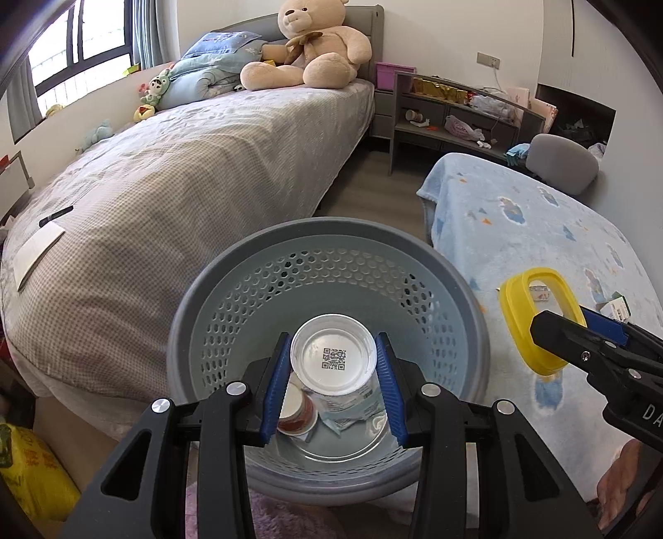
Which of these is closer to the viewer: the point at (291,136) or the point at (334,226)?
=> the point at (334,226)
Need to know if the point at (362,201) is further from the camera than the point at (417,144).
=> nope
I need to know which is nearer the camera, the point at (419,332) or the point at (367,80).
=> the point at (419,332)
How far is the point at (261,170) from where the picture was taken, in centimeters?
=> approx. 51.2 cm
